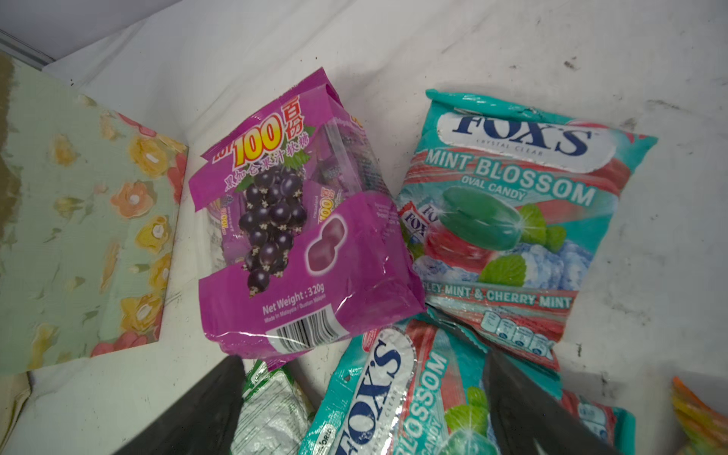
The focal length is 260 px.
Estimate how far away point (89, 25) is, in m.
0.450
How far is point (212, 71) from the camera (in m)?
0.323
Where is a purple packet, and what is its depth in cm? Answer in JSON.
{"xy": [309, 275], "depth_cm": 15.9}
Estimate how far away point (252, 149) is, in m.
0.191
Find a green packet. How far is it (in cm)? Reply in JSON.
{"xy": [276, 413], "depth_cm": 19.0}
